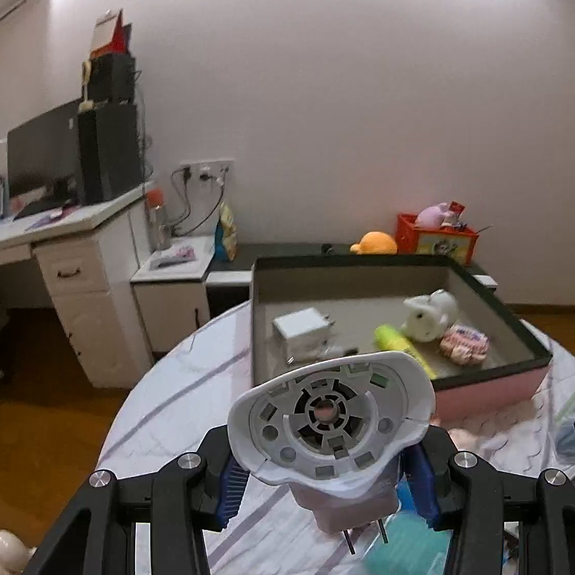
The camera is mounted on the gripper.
How broad is the figurine located at x=432, y=312? (in cm) Answer in JSON.
=> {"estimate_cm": 4.8}
Determine the distance from the yellow marker located at x=387, y=337 to the figurine located at x=432, y=312. (in cm) Answer in JSON.
=> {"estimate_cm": 5.5}
